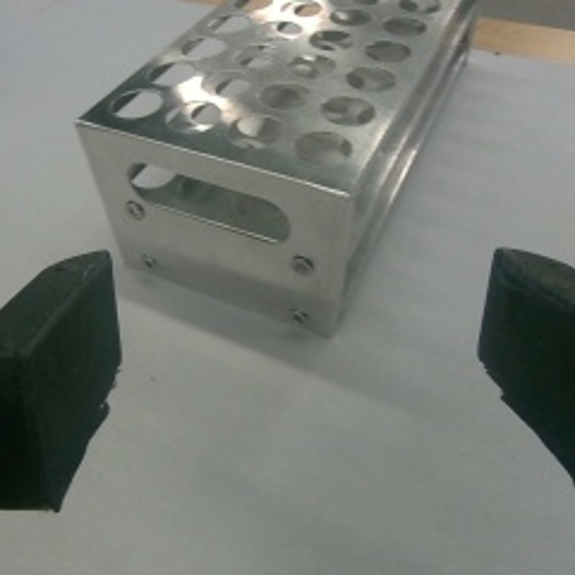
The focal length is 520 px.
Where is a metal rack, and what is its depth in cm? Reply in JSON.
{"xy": [283, 130], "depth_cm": 16.9}
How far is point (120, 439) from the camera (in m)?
0.183
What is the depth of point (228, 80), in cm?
19.3
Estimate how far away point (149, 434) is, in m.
0.183
